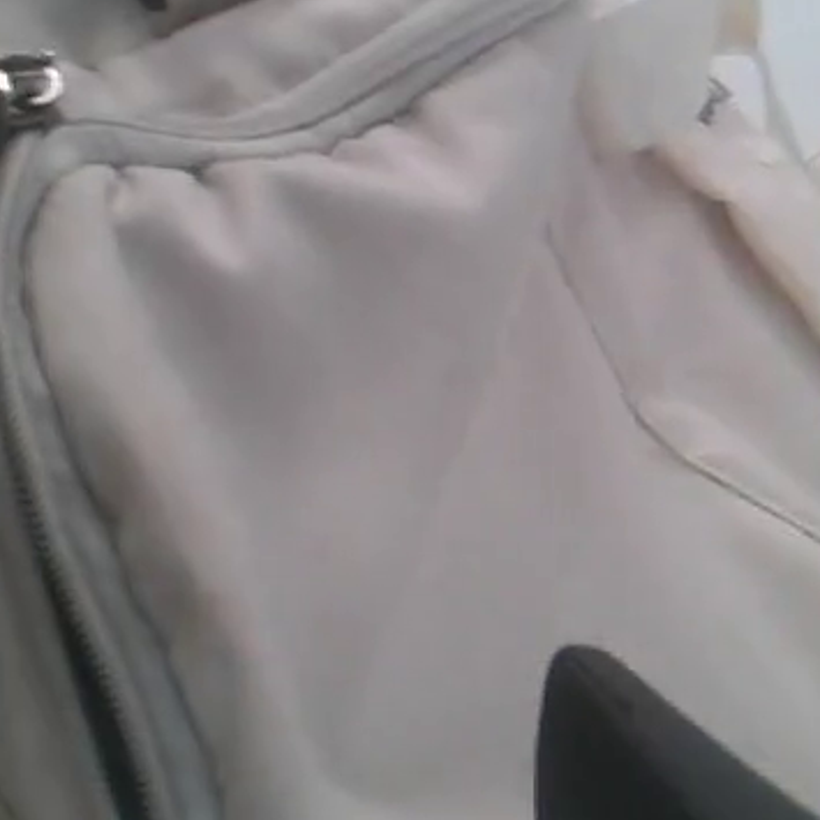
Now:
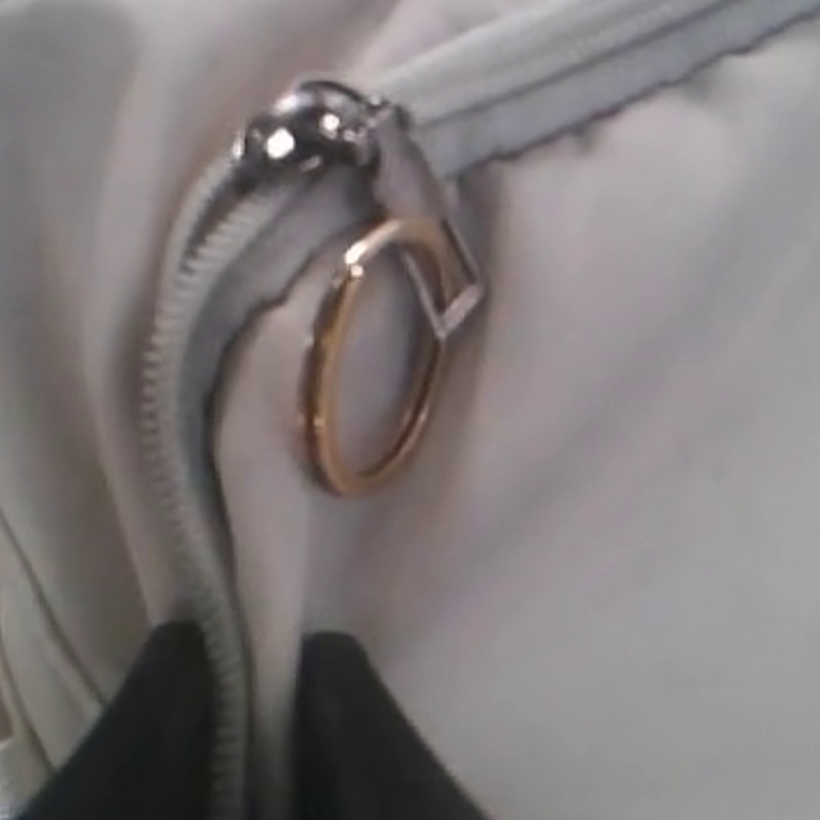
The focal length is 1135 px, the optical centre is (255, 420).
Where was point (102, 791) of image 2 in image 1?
on the gripper
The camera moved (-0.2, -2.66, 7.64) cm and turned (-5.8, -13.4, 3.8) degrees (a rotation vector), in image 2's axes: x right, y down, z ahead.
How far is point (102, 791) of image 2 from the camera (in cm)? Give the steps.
In image 1: it moves with the camera, so can't triangulate
Depth by eye: about 8.4 cm
